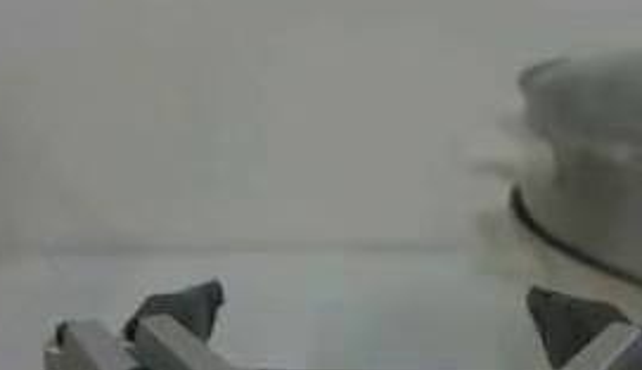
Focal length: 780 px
Q: quick q: the spot at pixel (x=425, y=295) under 50 inches from the cam?
A: yes
Q: Let me know the depth of the spot at pixel (x=306, y=20). Report lengths in inches. A rough figure will do.
A: 28 inches, roughly.
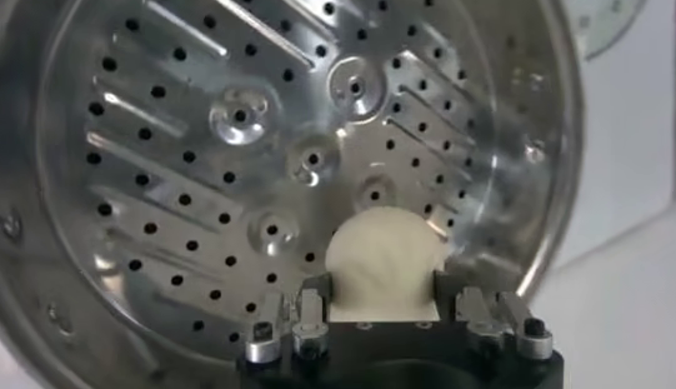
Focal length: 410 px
Q: quick q: the spot at pixel (x=166, y=159) under 20 inches from the cam?
A: yes
Q: Let me know the depth of the spot at pixel (x=261, y=124). Report lengths in inches. A rough figure will do.
A: 10 inches, roughly.
